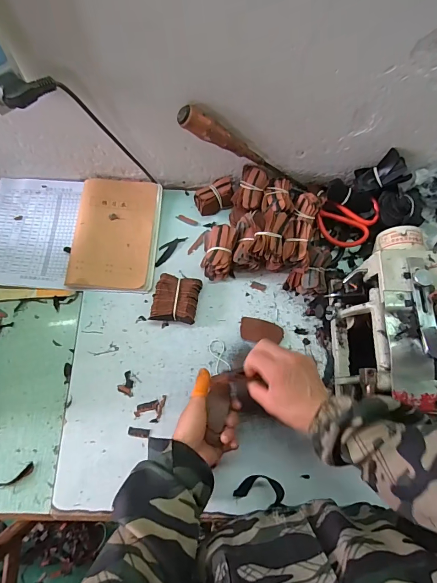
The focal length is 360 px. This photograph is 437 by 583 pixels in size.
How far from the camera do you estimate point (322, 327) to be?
0.59 m

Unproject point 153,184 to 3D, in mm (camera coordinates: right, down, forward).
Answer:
(-120, -196, 656)

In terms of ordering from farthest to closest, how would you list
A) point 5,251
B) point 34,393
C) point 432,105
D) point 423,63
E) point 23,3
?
point 5,251, point 34,393, point 432,105, point 423,63, point 23,3

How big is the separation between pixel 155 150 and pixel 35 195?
0.25 metres

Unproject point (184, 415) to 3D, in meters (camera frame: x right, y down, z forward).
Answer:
(-0.045, 0.166, 0.475)

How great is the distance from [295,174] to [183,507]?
0.54 meters

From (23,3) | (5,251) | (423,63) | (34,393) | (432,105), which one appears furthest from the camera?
(5,251)

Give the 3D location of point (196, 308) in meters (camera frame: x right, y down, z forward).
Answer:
(-0.037, 0.029, 0.600)

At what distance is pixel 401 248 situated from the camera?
1.603 ft

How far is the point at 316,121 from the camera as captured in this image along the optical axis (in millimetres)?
518

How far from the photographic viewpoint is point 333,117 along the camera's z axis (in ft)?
1.67

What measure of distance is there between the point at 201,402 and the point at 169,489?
11.5 cm

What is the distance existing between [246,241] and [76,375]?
348 mm

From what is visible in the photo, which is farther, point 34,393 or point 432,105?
point 34,393

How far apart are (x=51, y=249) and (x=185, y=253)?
0.23m

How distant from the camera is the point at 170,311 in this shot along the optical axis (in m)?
0.57

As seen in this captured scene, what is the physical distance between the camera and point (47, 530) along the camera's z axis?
1.12m

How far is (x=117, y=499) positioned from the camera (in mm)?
396

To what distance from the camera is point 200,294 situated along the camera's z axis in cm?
60.8

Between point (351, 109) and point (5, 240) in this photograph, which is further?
point (5, 240)

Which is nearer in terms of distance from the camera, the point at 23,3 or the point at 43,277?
the point at 23,3

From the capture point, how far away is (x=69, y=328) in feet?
1.93

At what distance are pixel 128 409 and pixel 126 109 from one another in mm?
441
